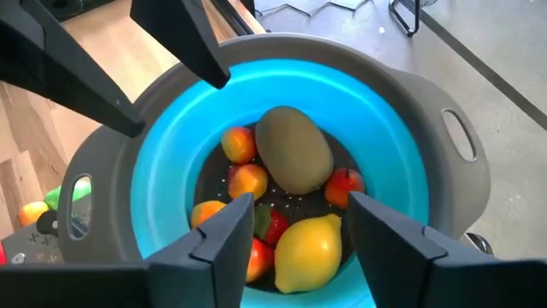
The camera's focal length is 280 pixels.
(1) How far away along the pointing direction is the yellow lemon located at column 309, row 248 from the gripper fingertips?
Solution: 48 millimetres.
